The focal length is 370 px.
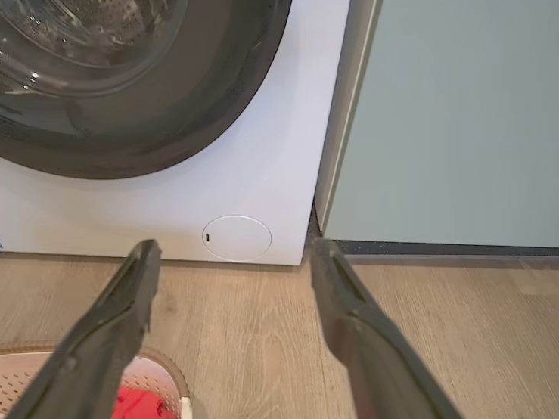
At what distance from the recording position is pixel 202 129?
42.2 centimetres

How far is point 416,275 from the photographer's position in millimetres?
724

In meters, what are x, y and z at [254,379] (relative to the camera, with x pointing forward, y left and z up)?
(0.544, 0.037, -0.241)

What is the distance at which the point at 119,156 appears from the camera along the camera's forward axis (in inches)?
17.40

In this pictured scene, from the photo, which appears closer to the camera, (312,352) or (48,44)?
(48,44)

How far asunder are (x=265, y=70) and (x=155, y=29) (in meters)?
0.131

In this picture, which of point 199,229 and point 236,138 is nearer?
point 236,138

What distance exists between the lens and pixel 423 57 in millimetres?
442

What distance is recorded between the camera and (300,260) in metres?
0.662

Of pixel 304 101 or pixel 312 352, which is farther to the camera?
pixel 312 352

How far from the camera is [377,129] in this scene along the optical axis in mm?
504

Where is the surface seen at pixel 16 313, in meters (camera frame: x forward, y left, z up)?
(0.565, 0.429, -0.172)

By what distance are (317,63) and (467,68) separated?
0.182m

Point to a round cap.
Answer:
[237,237]

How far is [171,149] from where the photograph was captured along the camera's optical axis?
1.432ft

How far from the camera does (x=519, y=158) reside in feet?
1.830

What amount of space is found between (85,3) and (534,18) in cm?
49.3

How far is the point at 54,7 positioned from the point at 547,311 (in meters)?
0.866
